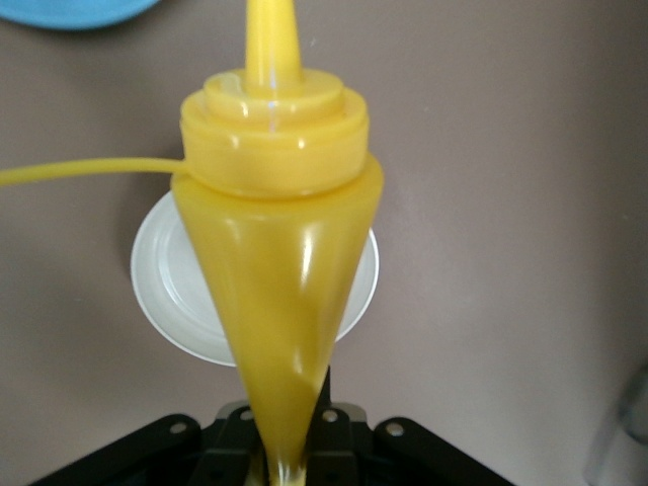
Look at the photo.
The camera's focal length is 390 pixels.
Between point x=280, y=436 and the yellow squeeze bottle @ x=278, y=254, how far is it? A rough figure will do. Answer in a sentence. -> The Euclidean distance from the yellow squeeze bottle @ x=278, y=254 to point x=280, y=436 measures 6 centimetres.
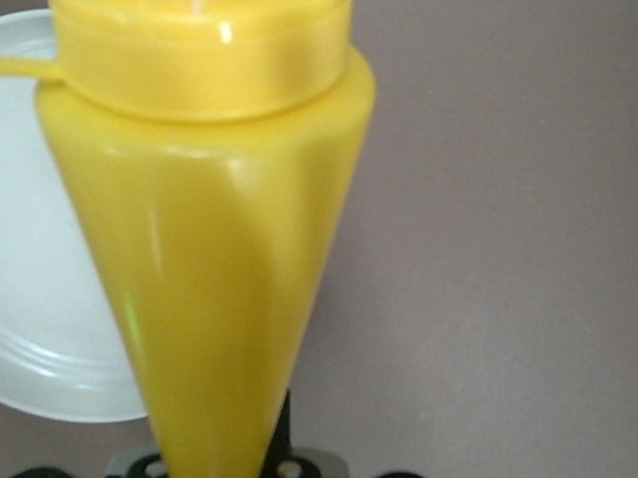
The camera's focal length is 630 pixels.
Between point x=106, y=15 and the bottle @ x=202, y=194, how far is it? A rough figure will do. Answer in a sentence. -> The Euclidean distance from the bottle @ x=202, y=194 to point x=106, y=15 measures 2 centimetres.
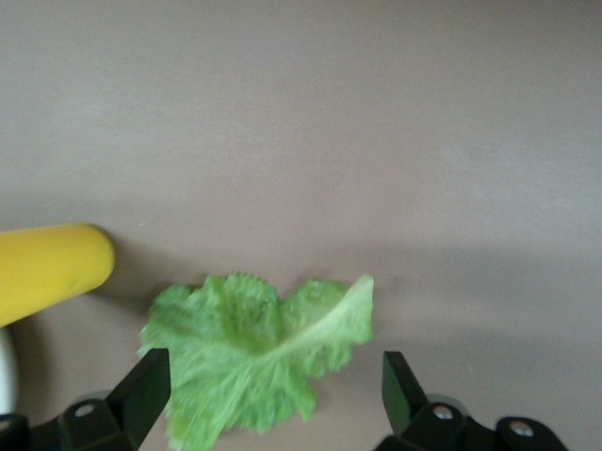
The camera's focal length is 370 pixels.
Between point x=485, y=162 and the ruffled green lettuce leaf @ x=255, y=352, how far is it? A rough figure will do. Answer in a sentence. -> The Euclidean distance from the ruffled green lettuce leaf @ x=255, y=352 to point x=485, y=162 measures 19 centimetres.
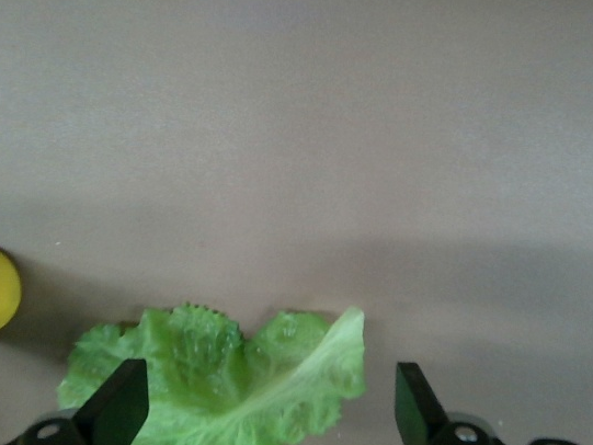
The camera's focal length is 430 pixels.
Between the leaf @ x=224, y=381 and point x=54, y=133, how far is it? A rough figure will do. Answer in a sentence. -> The Euclidean distance from point x=54, y=133 to the leaf @ x=224, y=381 measures 15 centimetres.
